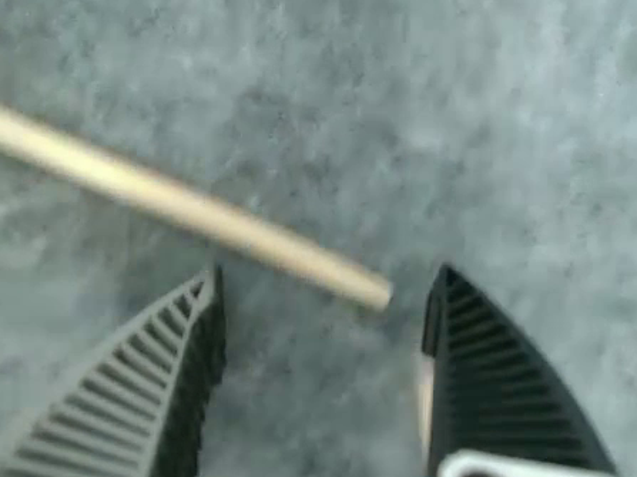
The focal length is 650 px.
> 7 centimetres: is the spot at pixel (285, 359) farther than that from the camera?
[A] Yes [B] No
A
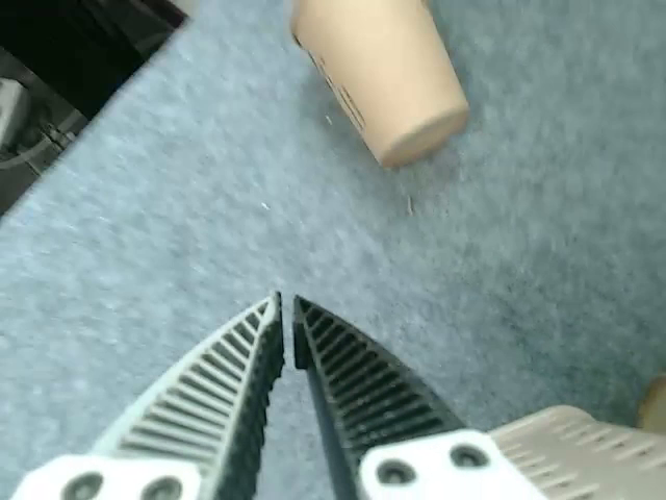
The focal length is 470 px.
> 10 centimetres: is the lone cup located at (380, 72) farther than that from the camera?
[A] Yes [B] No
A
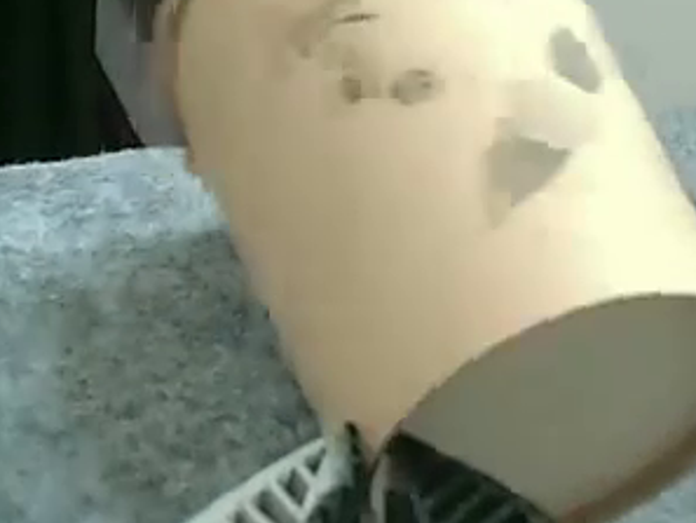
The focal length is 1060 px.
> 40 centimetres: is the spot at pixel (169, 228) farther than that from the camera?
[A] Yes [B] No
B
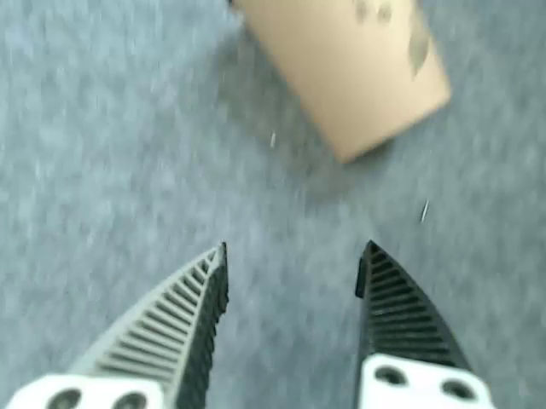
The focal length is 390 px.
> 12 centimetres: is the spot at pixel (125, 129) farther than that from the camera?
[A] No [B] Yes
B
